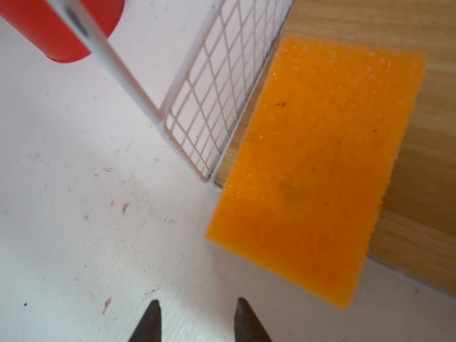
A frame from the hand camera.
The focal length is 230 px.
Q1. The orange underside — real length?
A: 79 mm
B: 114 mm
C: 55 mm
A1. B

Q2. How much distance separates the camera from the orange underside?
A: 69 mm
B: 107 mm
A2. B

